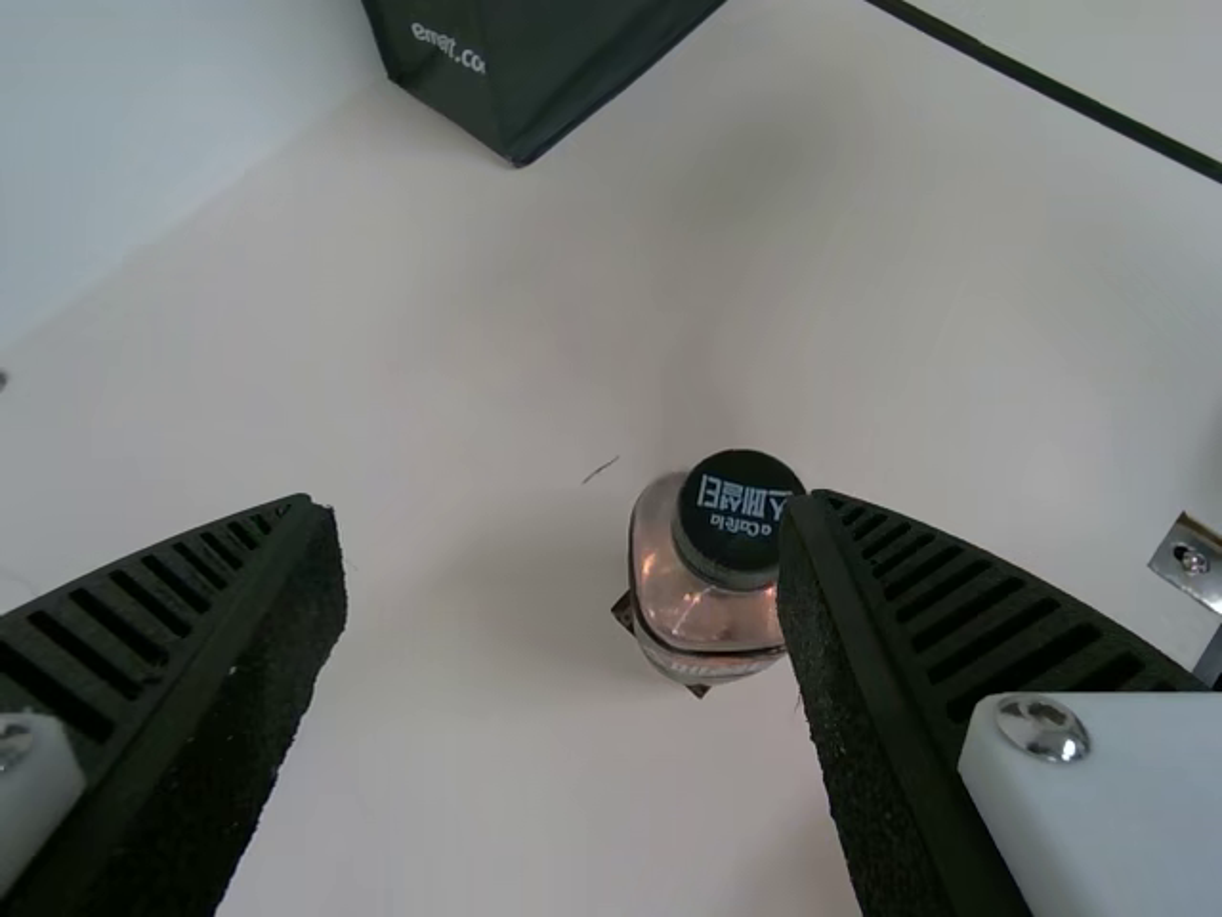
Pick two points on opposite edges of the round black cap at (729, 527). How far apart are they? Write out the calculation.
Actual size ≈ 4.0 cm
Opposite edges: (712, 580), (754, 451)
Size in pixels = √((754 - 712)² + (580 - 451)²) = 136 px
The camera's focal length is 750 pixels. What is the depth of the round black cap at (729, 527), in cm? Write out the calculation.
Distance = focal length × actual size / size in pixels = 750 × 4.0 / 136 = 22.1 cm
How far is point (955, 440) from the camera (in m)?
0.399
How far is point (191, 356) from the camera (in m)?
0.433
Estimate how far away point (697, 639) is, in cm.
24.0
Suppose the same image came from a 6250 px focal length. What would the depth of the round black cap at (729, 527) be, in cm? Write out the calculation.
Distance = focal length × actual size / size in pixels = 6250 × 4.0 / 136 = 183.8 cm
